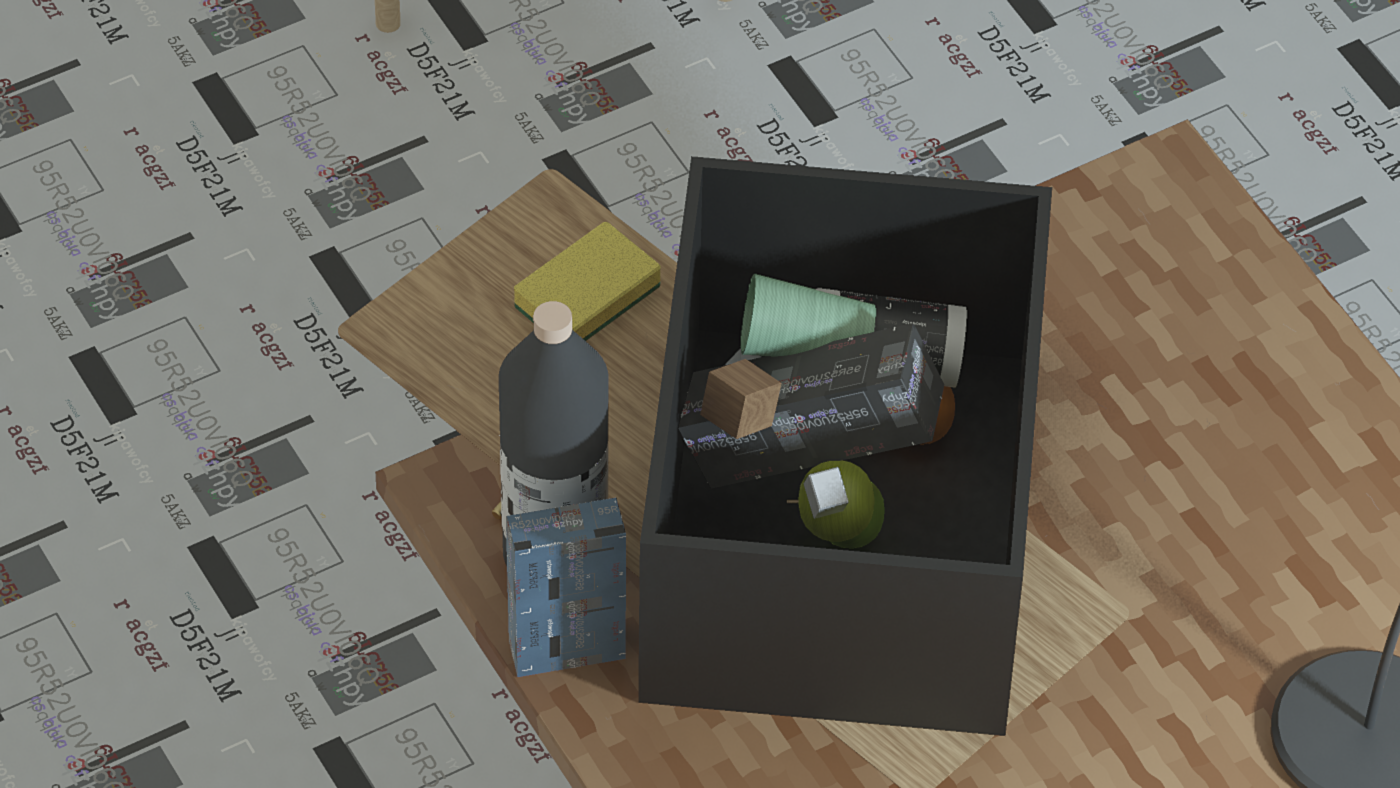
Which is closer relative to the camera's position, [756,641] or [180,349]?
[756,641]

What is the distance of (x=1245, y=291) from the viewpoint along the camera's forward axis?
4461 millimetres

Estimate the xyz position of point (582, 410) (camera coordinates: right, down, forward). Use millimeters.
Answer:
(-93, 13, 4071)

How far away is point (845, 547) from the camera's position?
4.259 m

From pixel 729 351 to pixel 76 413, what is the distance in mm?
1196

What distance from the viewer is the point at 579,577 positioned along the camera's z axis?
4.108 meters

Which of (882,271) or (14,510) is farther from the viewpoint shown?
(14,510)

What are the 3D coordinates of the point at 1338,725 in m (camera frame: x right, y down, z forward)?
(0.517, 0.269, 4.160)

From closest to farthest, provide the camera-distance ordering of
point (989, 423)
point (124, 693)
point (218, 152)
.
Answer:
point (989, 423), point (124, 693), point (218, 152)

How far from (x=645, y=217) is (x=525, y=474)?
145.8cm

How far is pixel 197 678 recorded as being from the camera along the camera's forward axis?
518.4cm

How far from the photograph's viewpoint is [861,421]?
164.09 inches

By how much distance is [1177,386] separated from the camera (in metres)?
4.395

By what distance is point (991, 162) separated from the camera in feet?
18.442

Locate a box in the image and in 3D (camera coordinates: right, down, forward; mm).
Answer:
(566, 586), at (-107, 154, 4113)

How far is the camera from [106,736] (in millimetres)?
5139

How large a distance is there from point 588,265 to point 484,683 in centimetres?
86.5

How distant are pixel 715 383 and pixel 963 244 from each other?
27.8cm
